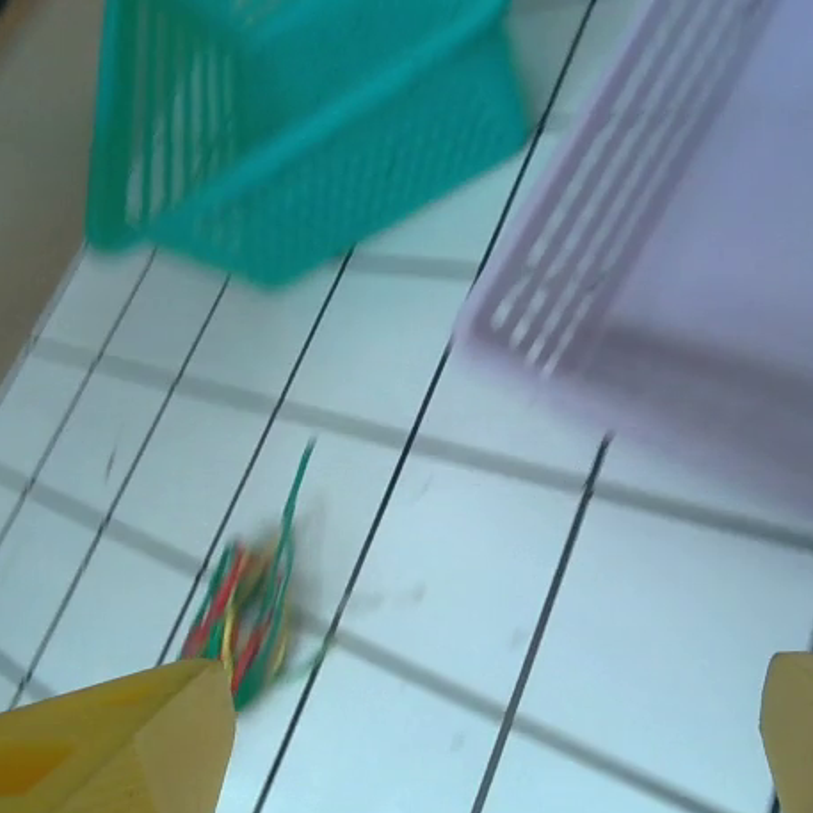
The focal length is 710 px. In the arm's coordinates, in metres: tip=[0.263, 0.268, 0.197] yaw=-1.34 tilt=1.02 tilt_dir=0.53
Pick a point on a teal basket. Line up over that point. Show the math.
Teal basket: pixel (340, 116)
Spot straight below the gripper: (730, 757)
Error right in the image ≈ -0.105 m
Error up in the image ≈ 0.257 m
Image right, in the arm's axes = (cos(yaw), sin(yaw)) = (cos(-1.34), sin(-1.34)) = (0.229, -0.973)
Image up, in the arm's axes = (-sin(yaw), cos(yaw)) = (0.973, 0.229)
Move = error right × image right + error up × image up = -0.105 × (0.229, -0.973) + 0.257 × (0.973, 0.229) = (0.226, 0.161) m
Goal = tip + move = (0.263, 0.268) + (0.226, 0.161) = (0.489, 0.429) m
Length of the move = √(0.226² + 0.161²) = 0.277 m
Lined up before moving (within 0.02 m)? 0.277 ≥ 0.02, so no
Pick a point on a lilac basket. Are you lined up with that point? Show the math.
Lilac basket: pixel (580, 289)
Spot straight below the gripper: (730, 757)
Error right in the image ≈ -0.025 m
Error up in the image ≈ 0.185 m
Image right, in the arm's axes = (cos(yaw), sin(yaw)) = (cos(-1.34), sin(-1.34)) = (0.229, -0.973)
Image up, in the arm's axes = (-sin(yaw), cos(yaw)) = (0.973, 0.229)
Move = error right × image right + error up × image up = -0.025 × (0.229, -0.973) + 0.185 × (0.973, 0.229) = (0.174, 0.067) m
Goal = tip + move = (0.263, 0.268) + (0.174, 0.067) = (0.437, 0.335) m
Length of the move = √(0.174² + 0.067²) = 0.186 m
Lined up (within 0.02 m)? 0.186 ≥ 0.02, so no
